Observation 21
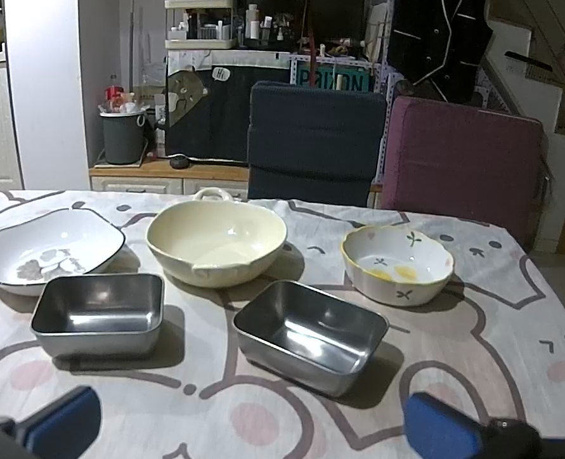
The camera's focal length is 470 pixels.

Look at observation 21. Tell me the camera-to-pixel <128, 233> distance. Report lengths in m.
0.68
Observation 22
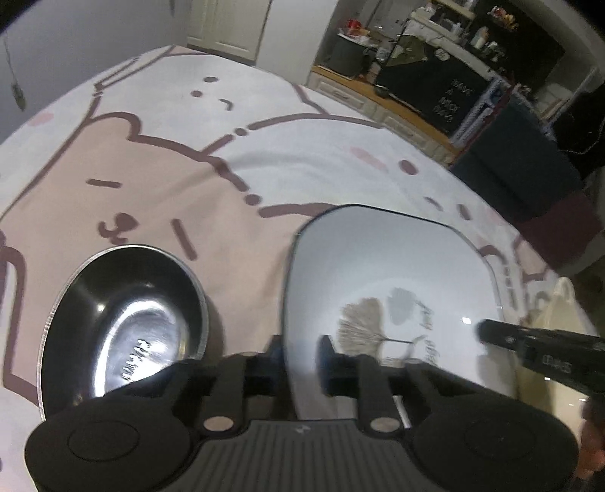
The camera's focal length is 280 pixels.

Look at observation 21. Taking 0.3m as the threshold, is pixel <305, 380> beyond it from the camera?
Yes.
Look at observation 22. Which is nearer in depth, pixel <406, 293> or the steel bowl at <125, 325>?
steel bowl at <125, 325>
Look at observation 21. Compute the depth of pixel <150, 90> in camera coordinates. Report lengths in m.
2.46
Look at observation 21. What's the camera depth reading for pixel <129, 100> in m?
2.28
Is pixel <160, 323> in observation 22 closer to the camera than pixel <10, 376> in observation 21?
Yes.
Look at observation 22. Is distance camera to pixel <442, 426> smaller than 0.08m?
Yes.
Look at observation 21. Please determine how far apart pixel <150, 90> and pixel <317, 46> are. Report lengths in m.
0.93
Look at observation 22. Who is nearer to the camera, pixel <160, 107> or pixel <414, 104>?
pixel <160, 107>
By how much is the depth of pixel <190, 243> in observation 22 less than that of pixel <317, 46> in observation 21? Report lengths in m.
2.05
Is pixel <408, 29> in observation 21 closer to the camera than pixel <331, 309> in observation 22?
No.
